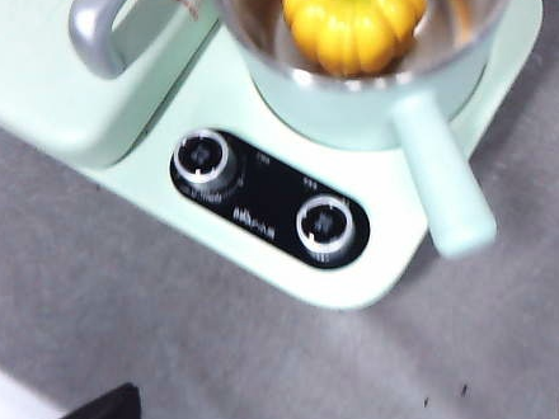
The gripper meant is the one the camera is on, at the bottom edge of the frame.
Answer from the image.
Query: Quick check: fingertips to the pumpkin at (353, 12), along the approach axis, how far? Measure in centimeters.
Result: 24 cm
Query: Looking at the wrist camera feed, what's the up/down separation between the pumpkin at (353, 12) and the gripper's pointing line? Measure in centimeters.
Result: 9 cm up
